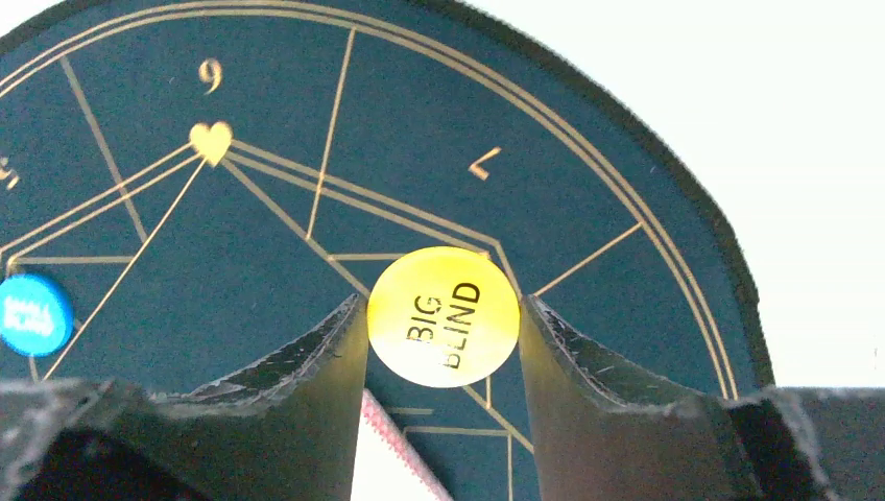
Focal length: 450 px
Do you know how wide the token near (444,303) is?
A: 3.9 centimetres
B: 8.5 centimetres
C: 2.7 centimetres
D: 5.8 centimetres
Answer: A
